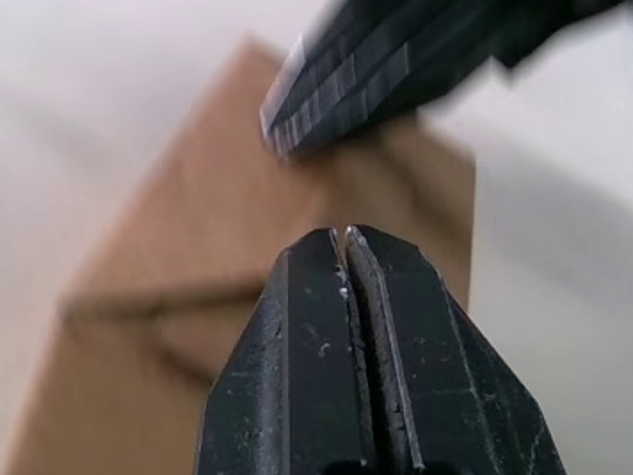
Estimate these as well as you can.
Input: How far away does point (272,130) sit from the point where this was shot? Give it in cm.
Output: Somewhere near 15.8cm.
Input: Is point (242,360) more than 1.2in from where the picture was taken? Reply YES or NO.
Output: YES
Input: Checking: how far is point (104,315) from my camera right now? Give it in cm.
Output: 14.3cm.
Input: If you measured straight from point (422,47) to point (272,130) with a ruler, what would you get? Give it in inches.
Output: My estimate is 1.5in.
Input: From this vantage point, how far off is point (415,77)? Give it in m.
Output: 0.145m, roughly.
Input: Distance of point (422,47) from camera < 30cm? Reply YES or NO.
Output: YES
